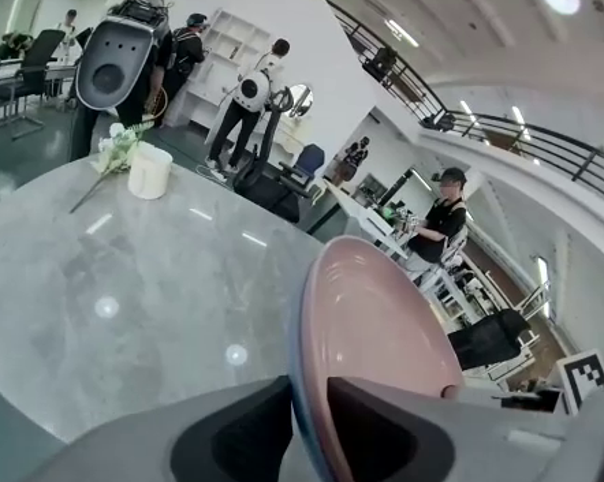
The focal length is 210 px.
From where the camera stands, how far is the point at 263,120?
3005 mm

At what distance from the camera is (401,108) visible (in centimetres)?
436.9

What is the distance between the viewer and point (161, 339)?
0.750 feet

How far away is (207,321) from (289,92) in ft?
4.832

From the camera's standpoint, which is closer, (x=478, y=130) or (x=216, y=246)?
(x=216, y=246)

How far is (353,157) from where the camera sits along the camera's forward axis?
202.58 inches

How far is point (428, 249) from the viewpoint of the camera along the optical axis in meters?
1.471

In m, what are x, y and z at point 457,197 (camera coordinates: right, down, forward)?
(1.156, -0.370, 1.349)

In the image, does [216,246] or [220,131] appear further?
[220,131]

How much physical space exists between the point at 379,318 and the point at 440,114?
6669 mm

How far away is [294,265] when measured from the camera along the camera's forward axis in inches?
21.42

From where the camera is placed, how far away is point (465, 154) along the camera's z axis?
3163 millimetres

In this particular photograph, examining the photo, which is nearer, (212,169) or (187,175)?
(187,175)

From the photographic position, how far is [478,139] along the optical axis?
10.996 ft

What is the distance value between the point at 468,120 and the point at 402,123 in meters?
1.578

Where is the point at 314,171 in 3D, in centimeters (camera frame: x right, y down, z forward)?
(22.1, -122.9, 361.2)

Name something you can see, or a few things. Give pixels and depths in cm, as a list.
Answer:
- pink plate [377, 342]: 15.0 cm

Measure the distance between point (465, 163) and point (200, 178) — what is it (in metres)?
4.320
